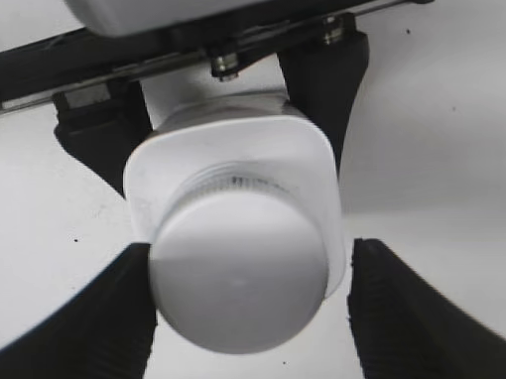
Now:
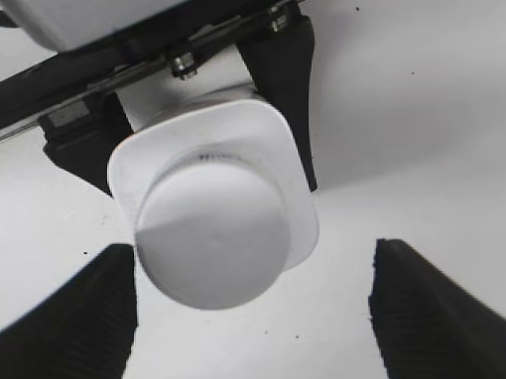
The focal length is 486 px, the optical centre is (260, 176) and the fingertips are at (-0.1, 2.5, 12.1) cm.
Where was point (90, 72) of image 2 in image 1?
[120, 55]
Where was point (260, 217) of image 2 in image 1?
[292, 257]
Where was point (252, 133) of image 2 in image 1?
[293, 155]
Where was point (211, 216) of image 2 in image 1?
[238, 253]
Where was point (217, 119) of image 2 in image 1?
[256, 133]
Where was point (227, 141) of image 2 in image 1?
[264, 160]
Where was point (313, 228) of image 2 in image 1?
[341, 268]
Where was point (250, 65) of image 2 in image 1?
[287, 73]
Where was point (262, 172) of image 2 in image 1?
[300, 203]
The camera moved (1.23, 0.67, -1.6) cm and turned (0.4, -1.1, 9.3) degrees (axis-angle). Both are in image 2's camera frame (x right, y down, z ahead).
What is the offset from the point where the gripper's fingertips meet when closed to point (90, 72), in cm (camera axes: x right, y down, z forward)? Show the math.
In image 1: (120, 55)
Lens distortion: small
Without the rotation = (120, 55) rotated by (-0.4, 1.1, -9.3) degrees = (113, 83)
Parallax in x = 113 - 90 = 23 px
Pixels from centre = 113 - 260 = -147 px
Depth = (focal length * move right - pixels from centre * move ahead) / parallax = (486 * 1.23 - (-147) * (-1.6)) / 23 = (597.78 - 235.2) / 23 = 362.58 / 23 = 15.8 cm
Right of the camera = (x - centre x) * depth / focal length = (90 - 260) * 15.8 / 486 = -5.5 cm
Down from the camera = (y - centre y) * depth / focal length = (72 - 176) * 15.8 / 486 = -3.4 cm
From the fingertips = (right, down, depth) - fingertips = (-5.5, -3.4, 15.8) - (-0.1, 2.5, 12.1) = (-5.4, -5.9, 3.7) cm
Would the fingertips close on that exact spot? no
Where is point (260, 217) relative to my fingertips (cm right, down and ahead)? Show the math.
In image 1: (292, 257)
Lens distortion: small
Without the rotation = (292, 257) rotated by (-0.4, 1.1, -9.3) degrees = (314, 254)
Parallax in x = 314 - 260 = 54 px
Pixels from centre = 314 - 260 = 54 px
Depth = (focal length * move right - pixels from centre * move ahead) / parallax = (486 * 1.23 - 54 * (-1.6)) / 54 = (597.78 - (-86.4)) / 54 = 684.18 / 54 = 12.7 cm
Right of the camera = (x - centre x) * depth / focal length = (260 - 260) * 12.7 / 486 = 0.0 cm
Down from the camera = (y - centre y) * depth / focal length = (217 - 176) * 12.7 / 486 = 1.1 cm
From the fingertips = (right, down, depth) - fingertips = (0.0, 1.1, 12.7) - (-0.1, 2.5, 12.1) = (0.1, -1.4, 0.6) cm
Would the fingertips close on that exact spot? maybe
